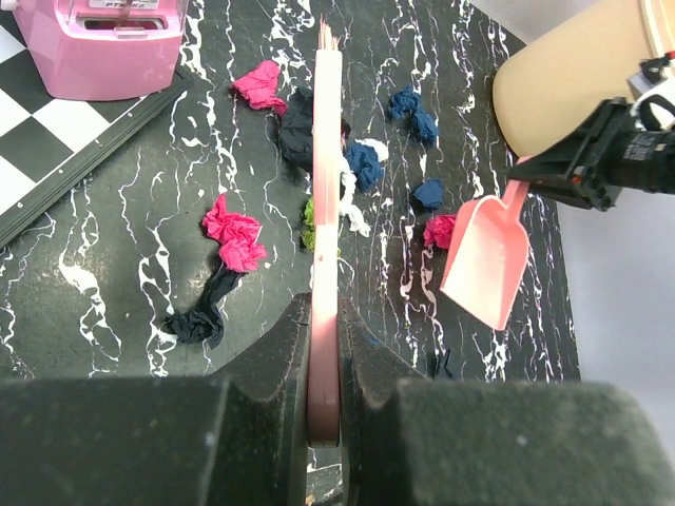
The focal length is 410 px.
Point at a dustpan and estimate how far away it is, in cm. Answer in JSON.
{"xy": [488, 253], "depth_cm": 50.2}
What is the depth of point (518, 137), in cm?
69.9
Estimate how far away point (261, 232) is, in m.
0.404
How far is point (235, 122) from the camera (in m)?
0.407
